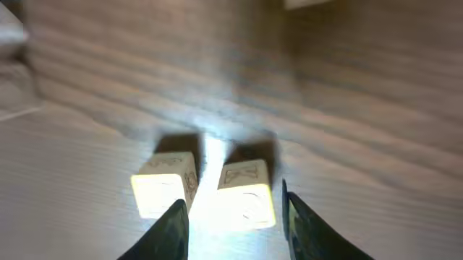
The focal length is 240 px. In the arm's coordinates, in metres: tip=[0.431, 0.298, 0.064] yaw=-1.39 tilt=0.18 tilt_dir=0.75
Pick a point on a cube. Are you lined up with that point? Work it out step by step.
Cube: pixel (243, 206)
Where the gripper would land: (239, 153)
Gap right in the picture ≈ 0.005 m
Gap up in the picture ≈ -0.021 m
Picture right, in the arm's axes = (cos(yaw), sin(yaw)) = (cos(-1.39), sin(-1.39)) = (0.180, -0.984)
Picture up, in the arm's axes = (-sin(yaw), cos(yaw)) = (0.984, 0.180)
Move = gap right · picture right + gap up · picture up = 0.005 · (0.180, -0.984) + (-0.021) · (0.984, 0.180) = (-0.020, -0.009) m
Target = tip + move = (0.431, 0.298) + (-0.020, -0.009) = (0.411, 0.289) m
Length of the move = √((-0.020)² + (-0.009)²) = 0.022 m
Lined up (within 0.02 m)? 0.022 ≥ 0.02, so no
